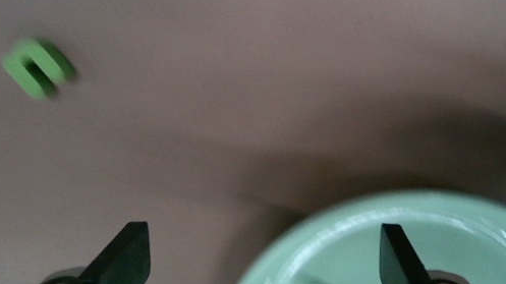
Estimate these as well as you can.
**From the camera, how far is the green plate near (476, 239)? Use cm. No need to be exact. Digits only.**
21

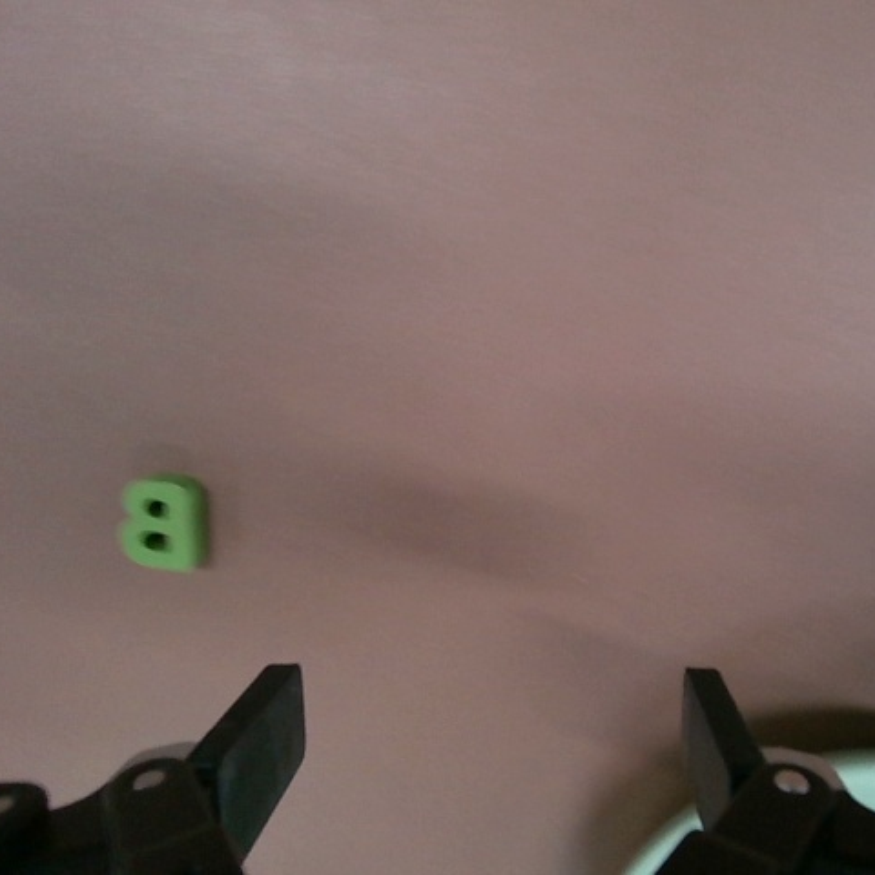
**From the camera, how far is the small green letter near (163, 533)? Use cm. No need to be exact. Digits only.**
23

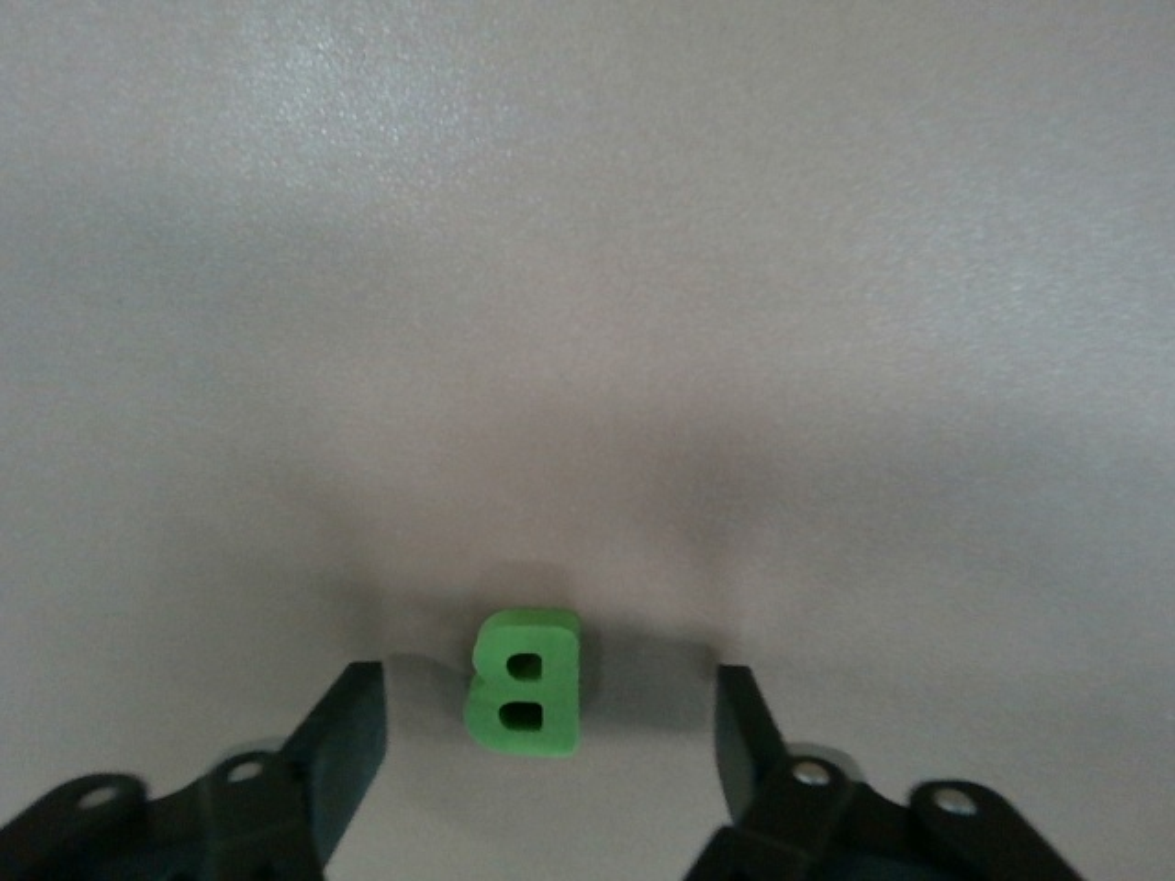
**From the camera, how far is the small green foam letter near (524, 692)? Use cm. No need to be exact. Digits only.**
15

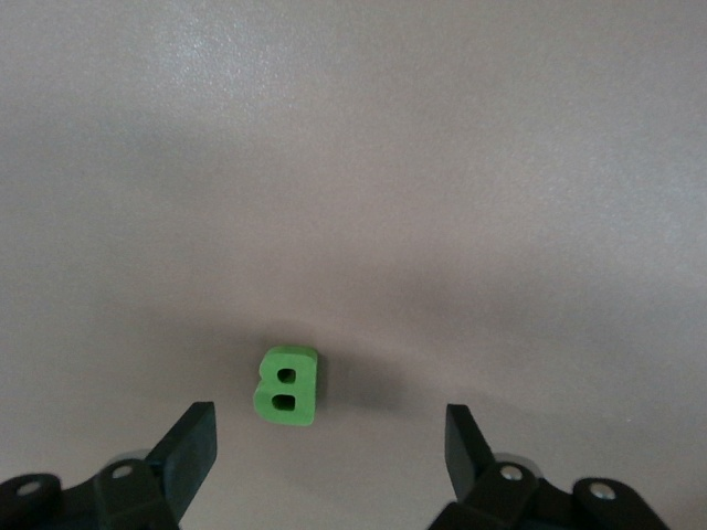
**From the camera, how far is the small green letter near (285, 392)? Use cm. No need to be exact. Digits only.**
17

